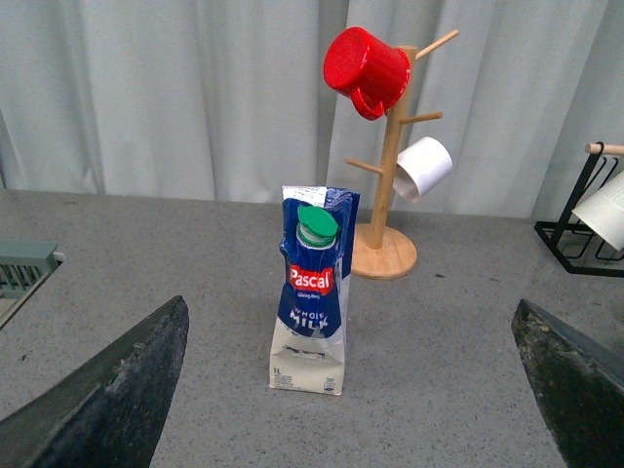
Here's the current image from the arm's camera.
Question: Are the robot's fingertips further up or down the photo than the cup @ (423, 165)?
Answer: In the photo, the robot's fingertips appear further down.

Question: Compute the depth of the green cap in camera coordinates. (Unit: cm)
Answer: I'd estimate 29.4 cm.

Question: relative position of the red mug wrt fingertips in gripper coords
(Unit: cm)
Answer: The fingertips need to go 4.6 cm to the right, 2.0 cm up and 34.1 cm forward.

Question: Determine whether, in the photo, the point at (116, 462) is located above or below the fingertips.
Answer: The point at (116, 462) appears below the fingertips in the photo.

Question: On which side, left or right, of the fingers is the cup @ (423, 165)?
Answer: For the cup @ (423, 165), it's right.

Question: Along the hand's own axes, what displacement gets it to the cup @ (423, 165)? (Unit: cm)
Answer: The hand-frame displacement from the fingertips to the cup @ (423, 165) is 13.8 cm to the right, 10.4 cm down and 41.4 cm forward.

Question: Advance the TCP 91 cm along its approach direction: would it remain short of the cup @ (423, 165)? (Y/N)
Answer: N

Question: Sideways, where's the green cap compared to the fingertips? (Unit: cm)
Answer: Roughly 0.6 cm to the left for the green cap.

